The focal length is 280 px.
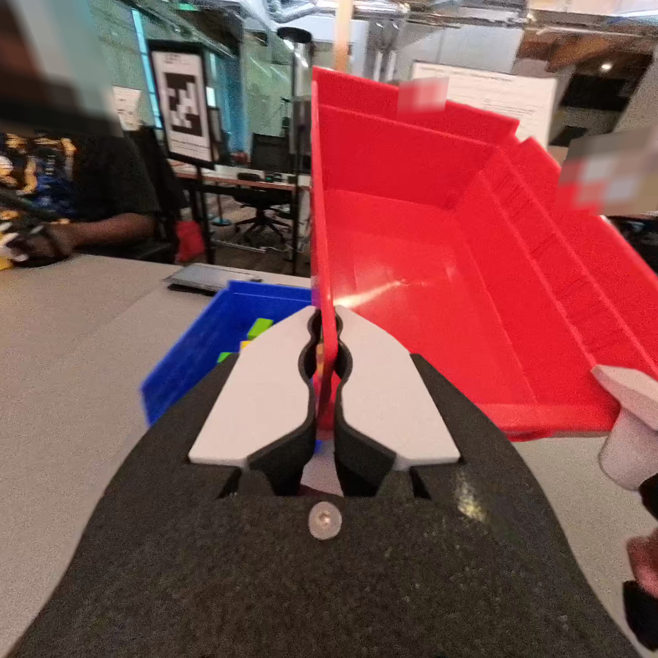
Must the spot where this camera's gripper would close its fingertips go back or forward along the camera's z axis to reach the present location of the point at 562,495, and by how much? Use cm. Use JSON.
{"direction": "forward", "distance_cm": 21.1}

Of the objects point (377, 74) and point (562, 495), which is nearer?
point (562, 495)

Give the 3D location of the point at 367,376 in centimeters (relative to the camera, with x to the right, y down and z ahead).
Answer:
(1.2, 1.5, 8.5)

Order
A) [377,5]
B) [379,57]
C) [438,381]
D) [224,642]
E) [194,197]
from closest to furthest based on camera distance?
[224,642]
[438,381]
[194,197]
[377,5]
[379,57]

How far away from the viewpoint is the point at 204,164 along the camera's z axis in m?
0.94

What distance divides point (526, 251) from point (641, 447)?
6.55 inches

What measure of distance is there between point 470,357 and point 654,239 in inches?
120.53

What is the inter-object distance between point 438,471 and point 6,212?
1.36 m

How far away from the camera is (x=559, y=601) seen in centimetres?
4.1

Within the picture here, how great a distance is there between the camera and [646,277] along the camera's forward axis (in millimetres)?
174

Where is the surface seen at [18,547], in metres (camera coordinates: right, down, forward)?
(-0.295, 0.207, 0.262)

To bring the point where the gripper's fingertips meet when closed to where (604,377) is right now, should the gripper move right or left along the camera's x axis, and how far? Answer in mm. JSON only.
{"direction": "right", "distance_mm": 174}

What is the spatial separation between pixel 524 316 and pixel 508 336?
23 millimetres

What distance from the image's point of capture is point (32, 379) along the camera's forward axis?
0.42 meters

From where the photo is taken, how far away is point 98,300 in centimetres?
63.3

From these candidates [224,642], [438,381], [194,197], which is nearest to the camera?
[224,642]

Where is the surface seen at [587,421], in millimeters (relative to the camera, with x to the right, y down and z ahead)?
(152, 54, 162)

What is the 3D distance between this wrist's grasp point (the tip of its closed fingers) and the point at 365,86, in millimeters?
235

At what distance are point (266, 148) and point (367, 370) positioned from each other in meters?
3.63

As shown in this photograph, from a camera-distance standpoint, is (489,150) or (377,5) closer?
(489,150)

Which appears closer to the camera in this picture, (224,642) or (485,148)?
(224,642)

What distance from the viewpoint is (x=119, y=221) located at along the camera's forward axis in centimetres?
92.2

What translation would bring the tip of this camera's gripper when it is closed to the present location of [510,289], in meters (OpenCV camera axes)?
(0.173, -0.028, 0.119)

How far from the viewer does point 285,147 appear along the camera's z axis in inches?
118.50

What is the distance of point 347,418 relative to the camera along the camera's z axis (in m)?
0.07

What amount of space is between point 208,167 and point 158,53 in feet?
1.04

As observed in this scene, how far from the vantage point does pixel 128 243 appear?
979 mm
